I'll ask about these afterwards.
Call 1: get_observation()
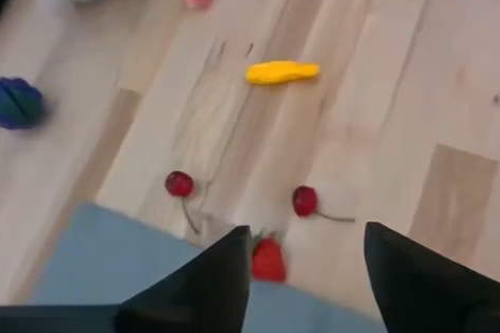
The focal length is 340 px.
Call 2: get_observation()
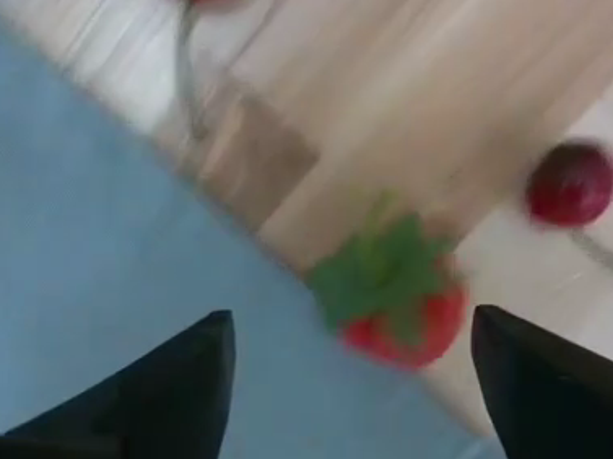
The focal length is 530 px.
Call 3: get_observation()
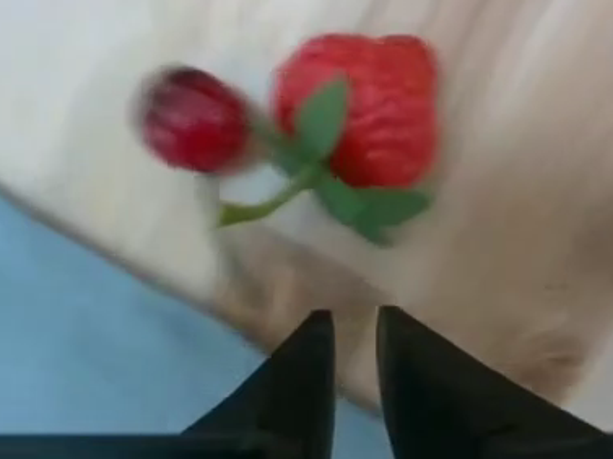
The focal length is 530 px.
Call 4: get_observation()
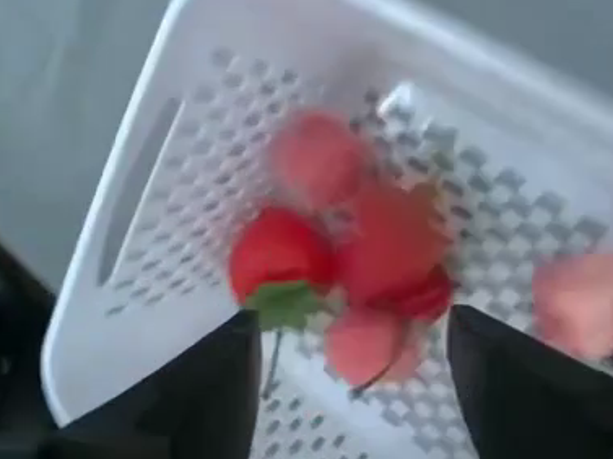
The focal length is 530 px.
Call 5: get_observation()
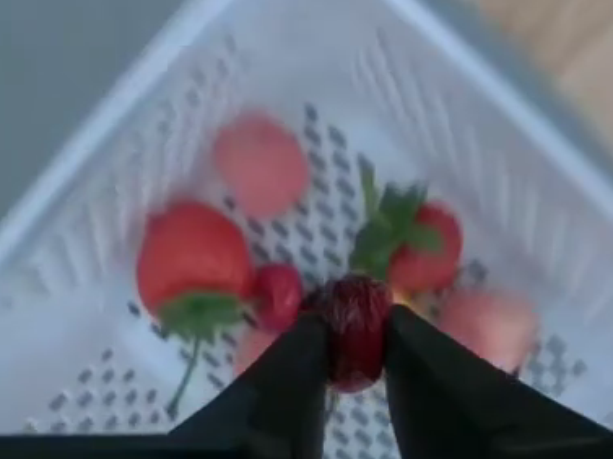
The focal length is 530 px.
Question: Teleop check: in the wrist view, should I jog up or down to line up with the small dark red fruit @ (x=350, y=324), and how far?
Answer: 0.005 metres up.

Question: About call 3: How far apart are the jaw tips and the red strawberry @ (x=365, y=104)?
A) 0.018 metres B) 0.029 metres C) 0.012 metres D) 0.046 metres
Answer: D) 0.046 metres

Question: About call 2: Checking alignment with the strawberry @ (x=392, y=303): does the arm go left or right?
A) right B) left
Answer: A) right

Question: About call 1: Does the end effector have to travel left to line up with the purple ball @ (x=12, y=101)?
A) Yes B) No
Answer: A) Yes

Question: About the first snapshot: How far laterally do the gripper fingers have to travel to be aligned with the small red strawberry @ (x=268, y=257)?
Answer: 0.015 metres left.

